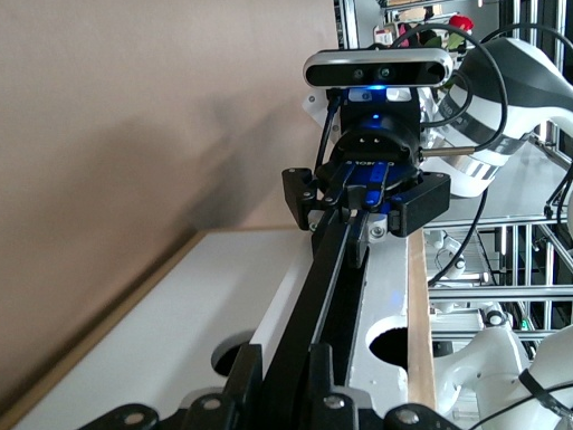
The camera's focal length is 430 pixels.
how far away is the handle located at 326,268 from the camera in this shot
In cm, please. 21.1
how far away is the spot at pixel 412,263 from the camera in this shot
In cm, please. 29.4
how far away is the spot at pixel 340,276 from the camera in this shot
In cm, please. 25.3
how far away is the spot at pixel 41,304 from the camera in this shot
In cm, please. 25.0
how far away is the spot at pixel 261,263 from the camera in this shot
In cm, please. 33.4
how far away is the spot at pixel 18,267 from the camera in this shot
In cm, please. 23.7
